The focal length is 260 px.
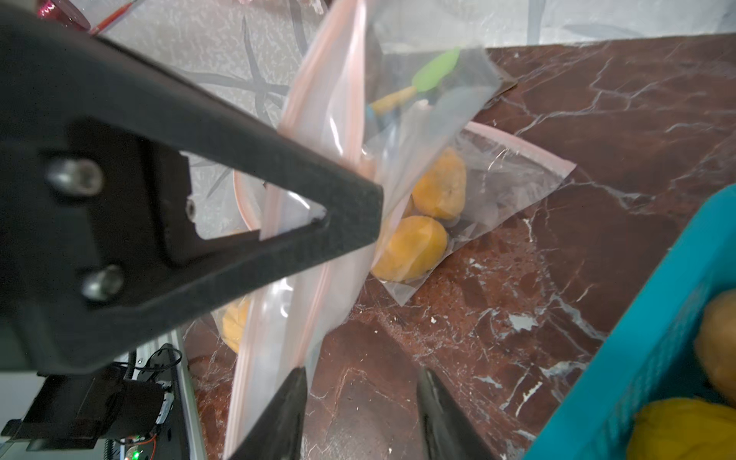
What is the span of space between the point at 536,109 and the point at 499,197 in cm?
14.1

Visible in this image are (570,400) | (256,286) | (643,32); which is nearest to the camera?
(256,286)

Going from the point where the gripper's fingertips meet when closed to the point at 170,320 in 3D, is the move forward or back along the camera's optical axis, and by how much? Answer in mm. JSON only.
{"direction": "back", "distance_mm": 34}

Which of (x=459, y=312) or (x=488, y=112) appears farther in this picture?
(x=488, y=112)

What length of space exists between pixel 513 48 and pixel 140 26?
62.6 centimetres

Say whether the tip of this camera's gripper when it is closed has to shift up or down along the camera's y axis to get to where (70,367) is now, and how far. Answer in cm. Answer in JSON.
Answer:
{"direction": "up", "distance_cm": 2.4}

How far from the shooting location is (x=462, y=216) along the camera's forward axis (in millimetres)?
305

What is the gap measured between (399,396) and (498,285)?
0.138 m

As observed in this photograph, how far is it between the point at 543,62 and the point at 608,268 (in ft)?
1.005

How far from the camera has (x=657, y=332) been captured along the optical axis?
11.6 cm

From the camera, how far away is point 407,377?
0.251 metres

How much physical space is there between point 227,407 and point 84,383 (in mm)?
156

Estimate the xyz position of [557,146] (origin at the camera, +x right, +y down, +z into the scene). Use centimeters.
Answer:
(22.9, -9.2, 29.9)

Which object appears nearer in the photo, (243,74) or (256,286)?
(256,286)

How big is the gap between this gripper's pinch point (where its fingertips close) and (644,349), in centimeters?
12.8

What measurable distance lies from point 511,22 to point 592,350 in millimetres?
478

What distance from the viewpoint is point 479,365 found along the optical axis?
22.8 centimetres

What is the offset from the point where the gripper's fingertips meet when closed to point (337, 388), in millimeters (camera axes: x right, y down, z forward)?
(-24, 106, 182)

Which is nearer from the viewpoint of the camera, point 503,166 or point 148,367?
point 503,166

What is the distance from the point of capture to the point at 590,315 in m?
0.210

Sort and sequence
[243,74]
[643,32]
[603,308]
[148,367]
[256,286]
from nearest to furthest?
[256,286] → [603,308] → [643,32] → [148,367] → [243,74]

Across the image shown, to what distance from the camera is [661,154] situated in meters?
0.244

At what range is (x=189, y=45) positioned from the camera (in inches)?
19.08

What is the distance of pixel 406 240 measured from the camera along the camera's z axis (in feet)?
0.865

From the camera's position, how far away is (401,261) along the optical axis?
10.32 inches

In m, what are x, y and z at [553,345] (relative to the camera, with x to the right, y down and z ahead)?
(0.159, 0.087, 0.211)

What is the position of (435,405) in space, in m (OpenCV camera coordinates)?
(0.022, 0.046, 0.074)
